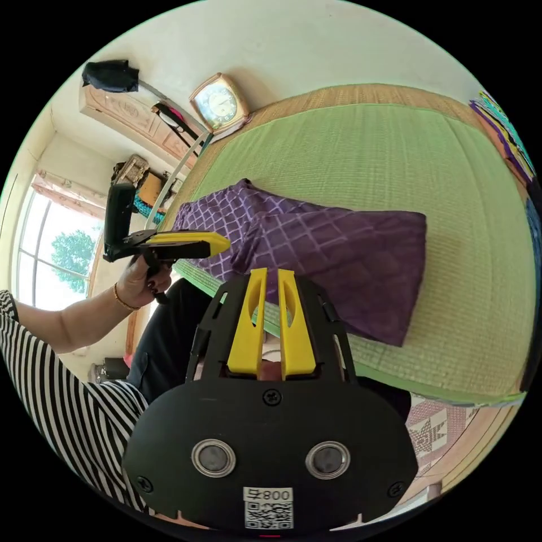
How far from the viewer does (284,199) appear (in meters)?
0.243

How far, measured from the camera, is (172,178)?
24.12 inches

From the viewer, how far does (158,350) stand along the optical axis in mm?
235

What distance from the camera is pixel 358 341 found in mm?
157

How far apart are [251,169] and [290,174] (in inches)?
5.75

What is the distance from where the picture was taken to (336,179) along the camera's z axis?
0.763 feet

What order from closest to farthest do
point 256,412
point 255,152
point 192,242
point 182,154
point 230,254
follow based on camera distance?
point 256,412, point 192,242, point 230,254, point 255,152, point 182,154

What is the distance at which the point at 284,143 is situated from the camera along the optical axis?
1.089 feet

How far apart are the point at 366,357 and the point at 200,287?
324mm

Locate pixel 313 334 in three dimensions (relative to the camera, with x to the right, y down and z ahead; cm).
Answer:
(2.0, 2.7, 7.3)

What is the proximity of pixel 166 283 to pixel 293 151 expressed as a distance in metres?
0.390

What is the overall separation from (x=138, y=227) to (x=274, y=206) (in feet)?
7.998

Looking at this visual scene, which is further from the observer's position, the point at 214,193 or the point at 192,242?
the point at 214,193

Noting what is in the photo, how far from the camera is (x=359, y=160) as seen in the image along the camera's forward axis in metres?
0.215

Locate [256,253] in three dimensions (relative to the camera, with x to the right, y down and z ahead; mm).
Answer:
(-22, -35, 217)

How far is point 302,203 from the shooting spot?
225 mm

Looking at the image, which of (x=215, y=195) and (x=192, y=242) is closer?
(x=192, y=242)

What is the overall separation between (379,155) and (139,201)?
2142 mm

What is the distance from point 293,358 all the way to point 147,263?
0.635 ft

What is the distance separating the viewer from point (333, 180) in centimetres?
23.5

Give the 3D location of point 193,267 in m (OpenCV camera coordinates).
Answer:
(-0.191, -0.025, 0.357)

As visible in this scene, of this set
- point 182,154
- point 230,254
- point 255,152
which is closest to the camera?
point 230,254

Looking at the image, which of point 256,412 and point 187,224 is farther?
point 187,224
